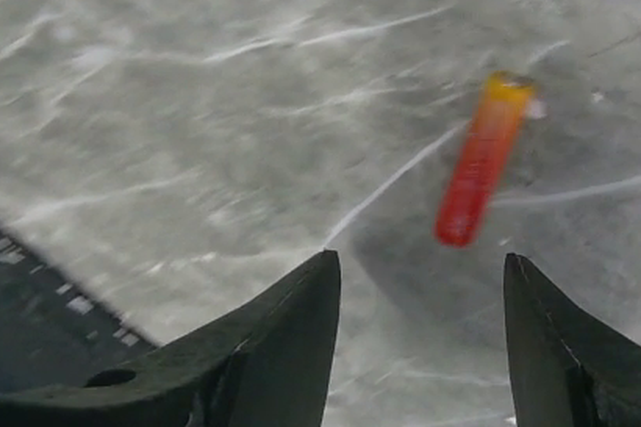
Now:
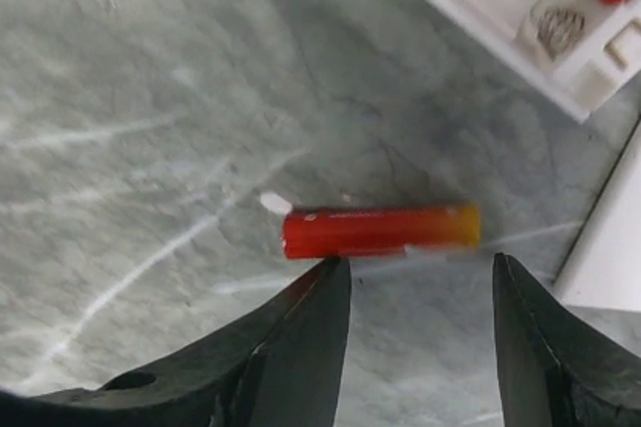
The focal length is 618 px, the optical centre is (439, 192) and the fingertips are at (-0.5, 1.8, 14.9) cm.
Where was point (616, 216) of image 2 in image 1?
out of view
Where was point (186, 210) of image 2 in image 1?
[441, 113]
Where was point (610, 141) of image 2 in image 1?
out of view
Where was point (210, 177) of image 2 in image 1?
[469, 74]
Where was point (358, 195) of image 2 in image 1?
[611, 93]
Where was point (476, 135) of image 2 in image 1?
out of view
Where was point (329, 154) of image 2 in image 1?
[587, 45]
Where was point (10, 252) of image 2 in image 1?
[277, 162]
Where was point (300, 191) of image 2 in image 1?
[555, 90]
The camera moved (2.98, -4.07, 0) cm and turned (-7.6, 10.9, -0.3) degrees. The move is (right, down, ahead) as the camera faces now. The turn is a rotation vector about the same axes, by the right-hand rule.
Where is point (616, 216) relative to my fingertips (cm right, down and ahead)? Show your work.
Match in image 1: out of view, so can't triangulate
Estimated depth ≈ 14.3 cm
Right of the camera = (x - centre x) × depth / focal length = (616 - 439) × 14.3 / 618 = 4.1 cm
Down from the camera = (y - centre y) × depth / focal length = (216 - 192) × 14.3 / 618 = 0.6 cm
From the fingertips = (right, down, depth) - fingertips = (4.1, 0.6, 14.3) - (-0.5, 1.8, 14.9) = (4.6, -1.2, -0.6) cm
Between the fingers? maybe
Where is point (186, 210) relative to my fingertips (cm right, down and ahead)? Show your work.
Match in image 1: (441, 113)
Lens distortion: small
Corrected for the turn = (441, 113) rotated by (7.6, -10.9, 0.3) degrees = (321, 25)
Shift in y = 25 - 210 = -185 px
Pixels from centre = 25 - 192 = -167 px
Depth = (focal length × move down - pixels from centre × move ahead) / shift = (618 × (-4.07) - (-167) × 0) / (-185) = (-2515.26 - 0) / (-185) = -2515.26 / (-185) = 13.6 cm
Right of the camera = (x - centre x) × depth / focal length = (186 - 439) × 13.6 / 618 = -5.6 cm
Down from the camera = (y - centre y) × depth / focal length = (210 - 192) × 13.6 / 618 = 0.4 cm
From the fingertips = (right, down, depth) - fingertips = (-5.6, 0.4, 13.6) - (-0.5, 1.8, 14.9) = (-5.1, -1.4, -1.3) cm
Between the fingers? no
